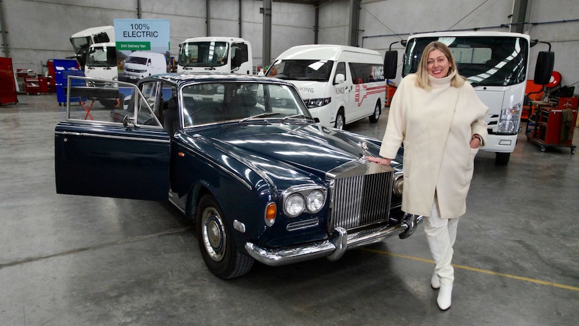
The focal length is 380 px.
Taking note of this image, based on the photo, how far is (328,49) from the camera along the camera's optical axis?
30.2 feet

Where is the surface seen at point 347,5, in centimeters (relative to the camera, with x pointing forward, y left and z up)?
(2348, -355, 961)

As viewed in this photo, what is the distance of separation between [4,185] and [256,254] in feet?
15.0

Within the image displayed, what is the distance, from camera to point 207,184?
9.74 feet

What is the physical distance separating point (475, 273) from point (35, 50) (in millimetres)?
22856

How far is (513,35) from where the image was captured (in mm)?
6492

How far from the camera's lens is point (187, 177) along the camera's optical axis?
3322 millimetres

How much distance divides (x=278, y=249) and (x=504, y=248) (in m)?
2.49

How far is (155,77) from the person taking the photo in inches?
170

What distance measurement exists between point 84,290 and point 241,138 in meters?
1.68

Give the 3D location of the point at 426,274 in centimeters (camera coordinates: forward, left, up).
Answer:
(324, -115, -94)

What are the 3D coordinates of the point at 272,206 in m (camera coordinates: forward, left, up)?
(2.46, 0.11, -0.28)

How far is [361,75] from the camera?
10430mm

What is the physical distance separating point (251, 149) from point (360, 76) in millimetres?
7918

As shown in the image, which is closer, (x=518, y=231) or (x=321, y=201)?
(x=321, y=201)

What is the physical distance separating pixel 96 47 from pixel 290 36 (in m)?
13.4

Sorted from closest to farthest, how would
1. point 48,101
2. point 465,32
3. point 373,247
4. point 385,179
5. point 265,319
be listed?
point 265,319
point 385,179
point 373,247
point 465,32
point 48,101

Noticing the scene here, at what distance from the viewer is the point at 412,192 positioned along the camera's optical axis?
2639mm

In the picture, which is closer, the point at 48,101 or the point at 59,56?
the point at 48,101

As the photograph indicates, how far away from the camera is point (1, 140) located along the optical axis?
8141 millimetres

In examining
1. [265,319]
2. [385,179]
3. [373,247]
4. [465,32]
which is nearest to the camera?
[265,319]

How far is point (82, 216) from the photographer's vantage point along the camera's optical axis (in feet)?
14.0
